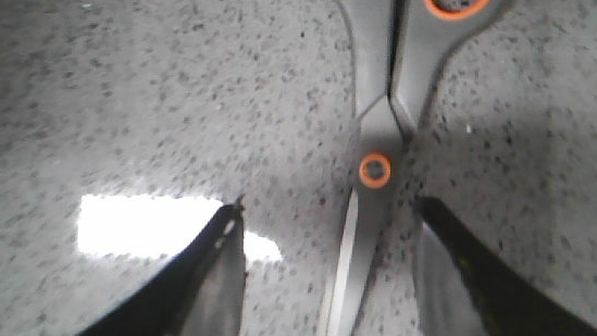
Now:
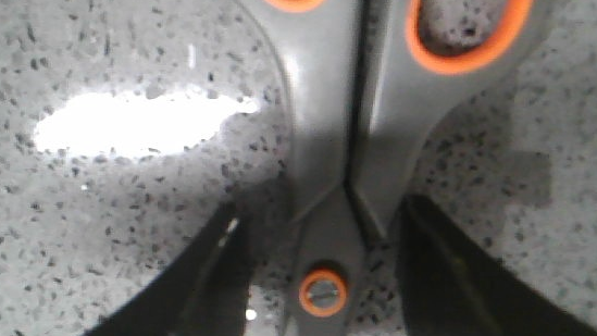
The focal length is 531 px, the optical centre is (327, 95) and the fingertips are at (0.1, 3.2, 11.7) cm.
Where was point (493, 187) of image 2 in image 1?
[487, 105]
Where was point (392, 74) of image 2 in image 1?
[415, 21]
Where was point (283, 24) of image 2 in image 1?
out of view
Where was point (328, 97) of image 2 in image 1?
[377, 38]
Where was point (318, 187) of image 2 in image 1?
[371, 95]
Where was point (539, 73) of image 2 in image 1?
[511, 28]
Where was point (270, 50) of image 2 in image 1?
[340, 13]
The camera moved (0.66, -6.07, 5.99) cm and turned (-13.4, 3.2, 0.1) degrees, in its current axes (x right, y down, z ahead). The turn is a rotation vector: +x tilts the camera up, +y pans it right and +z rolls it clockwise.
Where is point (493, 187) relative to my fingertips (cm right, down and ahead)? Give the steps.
In image 1: (487, 105)
Lens distortion: small
Without the rotation = (487, 105) rotated by (13.4, -3.2, -0.1) degrees = (458, -20)
Shift in y = -20 − 187 = -207 px
Pixels from centre = -20 − 95 = -115 px
Depth = (focal length × move down − pixels from centre × move ahead) / shift = (531 × (-6.07) − (-115) × 5.99) / (-207) = (-3223.17 − (-688.85)) / (-207) = -2534.32 / (-207) = 12.2 cm
Right of the camera = (x − centre x) × depth / focal length = (493 − 327) × 12.2 / 531 = 3.8 cm
Down from the camera = (y − centre y) × depth / focal length = (187 − 95) × 12.2 / 531 = 2.1 cm
Offset = (right, down, depth) − fingertips = (3.8, 2.1, 12.2) − (0.1, 3.2, 11.7) = (3.7, -1.1, 0.5) cm
Would the fingertips close on that exact spot? maybe
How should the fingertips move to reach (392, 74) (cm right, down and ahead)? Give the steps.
In image 1: (415, 21)
Lens distortion: small
Without the rotation = (415, 21) rotated by (13.4, -3.2, -0.1) degrees = (389, -111)
Shift in y = -111 − 74 = -185 px
Pixels from centre = -111 − 95 = -206 px
Depth = (focal length × move down − pixels from centre × move ahead) / shift = (531 × (-6.07) − (-206) × 5.99) / (-185) = (-3223.17 − (-1233.94)) / (-185) = -1989.23 / (-185) = 10.8 cm
Right of the camera = (x − centre x) × depth / focal length = (392 − 327) × 10.8 / 531 = 1.3 cm
Down from the camera = (y − centre y) × depth / focal length = (74 − 95) × 10.8 / 531 = -0.4 cm
Offset = (right, down, depth) − fingertips = (1.3, -0.4, 10.8) − (0.1, 3.2, 11.7) = (1.2, -3.6, -0.9) cm
Would the fingertips close on that exact spot? no
